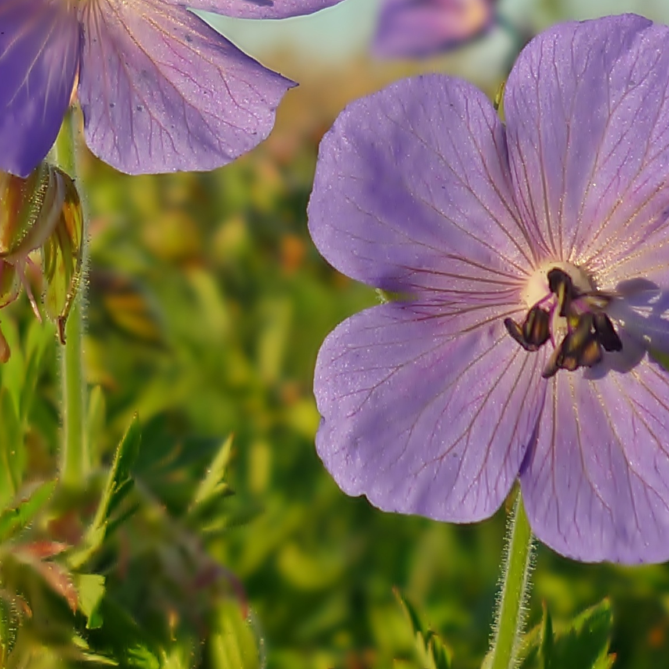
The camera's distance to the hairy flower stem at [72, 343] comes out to 136 millimetres.
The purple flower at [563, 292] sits 125 millimetres from the camera.
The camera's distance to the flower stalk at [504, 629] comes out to 124 millimetres.
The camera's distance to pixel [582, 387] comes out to 127 millimetres.
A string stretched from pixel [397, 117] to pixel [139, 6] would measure 23 millimetres.
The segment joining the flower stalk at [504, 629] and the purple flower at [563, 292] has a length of 24 millimetres.
